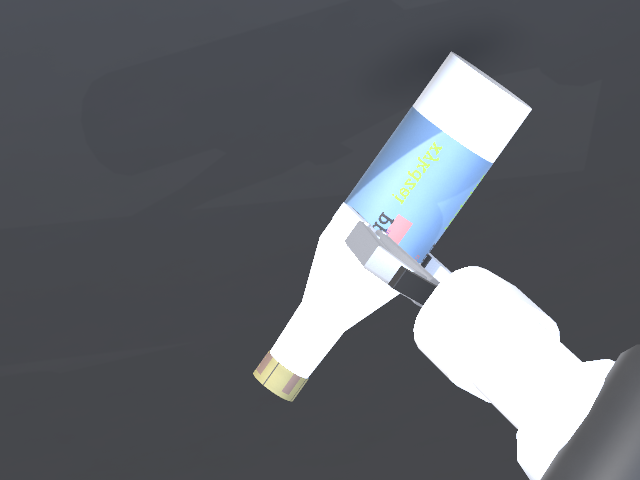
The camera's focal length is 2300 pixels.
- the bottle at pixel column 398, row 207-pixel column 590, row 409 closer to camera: pixel column 590, row 409
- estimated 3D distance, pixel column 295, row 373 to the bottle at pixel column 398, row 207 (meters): 0.12
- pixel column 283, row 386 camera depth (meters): 1.40
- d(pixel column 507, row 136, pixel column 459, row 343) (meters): 0.17
